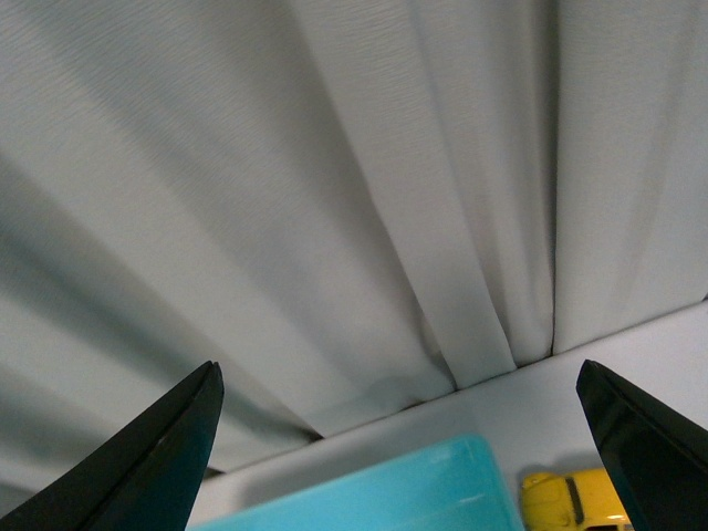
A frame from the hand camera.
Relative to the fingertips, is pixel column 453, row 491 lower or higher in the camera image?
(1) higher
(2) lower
2
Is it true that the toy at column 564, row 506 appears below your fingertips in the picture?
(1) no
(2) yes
2
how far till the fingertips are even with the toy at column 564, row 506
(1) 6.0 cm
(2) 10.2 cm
2
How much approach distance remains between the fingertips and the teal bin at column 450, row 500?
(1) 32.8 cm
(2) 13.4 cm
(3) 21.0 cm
2
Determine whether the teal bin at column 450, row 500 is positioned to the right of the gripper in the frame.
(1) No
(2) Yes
2
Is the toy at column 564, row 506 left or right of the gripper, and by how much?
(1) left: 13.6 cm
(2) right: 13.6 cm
2
